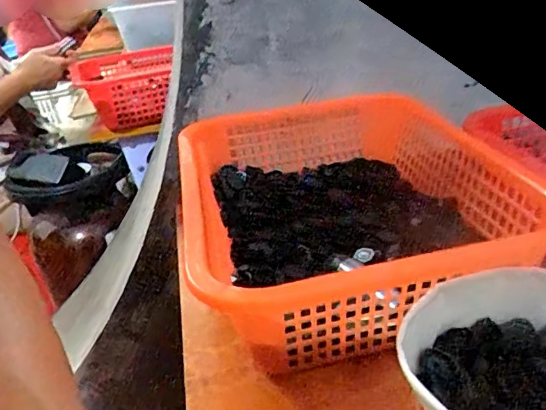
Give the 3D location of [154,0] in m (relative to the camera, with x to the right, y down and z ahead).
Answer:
(-0.246, -0.423, 1.055)

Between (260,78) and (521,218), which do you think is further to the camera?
(260,78)

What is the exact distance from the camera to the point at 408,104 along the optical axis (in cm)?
54.0

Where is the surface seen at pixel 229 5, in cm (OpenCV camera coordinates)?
(-4.2, -19.1, 48.4)

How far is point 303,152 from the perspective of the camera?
0.570 m

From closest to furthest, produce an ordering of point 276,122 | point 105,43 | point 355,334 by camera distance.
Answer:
point 355,334 → point 276,122 → point 105,43

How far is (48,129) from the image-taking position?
4.137 feet

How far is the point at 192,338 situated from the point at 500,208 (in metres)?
0.250

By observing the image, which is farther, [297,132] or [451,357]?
[297,132]

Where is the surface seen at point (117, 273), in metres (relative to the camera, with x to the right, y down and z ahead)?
(-0.295, 0.131, 0.967)

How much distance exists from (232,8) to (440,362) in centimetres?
36.5

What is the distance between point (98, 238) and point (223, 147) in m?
0.502

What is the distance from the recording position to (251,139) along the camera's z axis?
557 millimetres

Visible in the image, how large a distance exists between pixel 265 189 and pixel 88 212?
528 millimetres

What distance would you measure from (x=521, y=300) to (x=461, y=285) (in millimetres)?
40

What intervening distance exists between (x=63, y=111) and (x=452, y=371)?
1.463 m

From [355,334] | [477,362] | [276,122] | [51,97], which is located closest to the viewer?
[477,362]

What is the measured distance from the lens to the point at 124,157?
0.938 meters

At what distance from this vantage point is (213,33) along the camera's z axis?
0.596 m

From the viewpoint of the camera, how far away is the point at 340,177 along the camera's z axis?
21.47 inches

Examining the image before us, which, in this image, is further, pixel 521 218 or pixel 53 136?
pixel 53 136

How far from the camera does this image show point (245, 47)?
1.775ft

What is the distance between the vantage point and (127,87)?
0.816 metres
